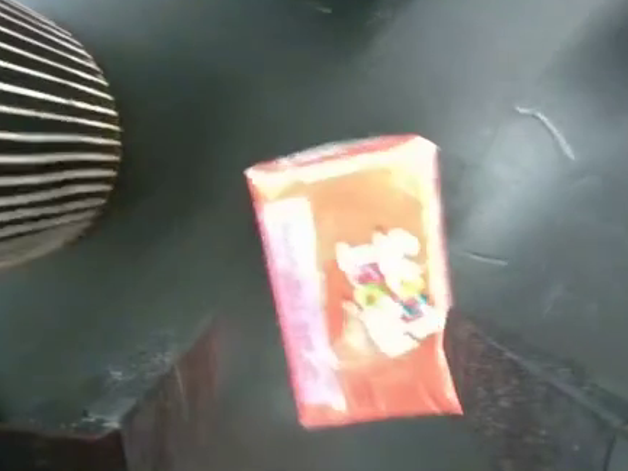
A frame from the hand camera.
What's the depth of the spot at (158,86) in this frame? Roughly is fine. 231 mm
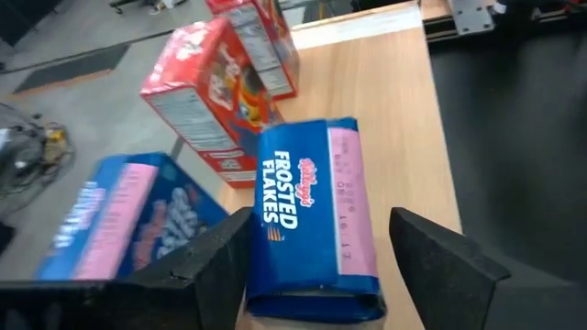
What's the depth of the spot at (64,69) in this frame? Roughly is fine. 3004 mm
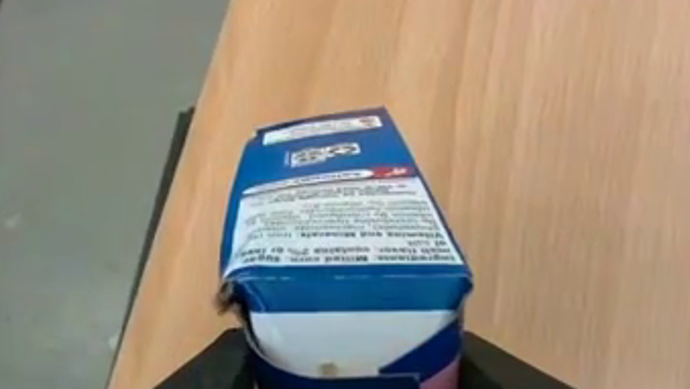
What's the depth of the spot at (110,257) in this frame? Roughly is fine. 1287 mm
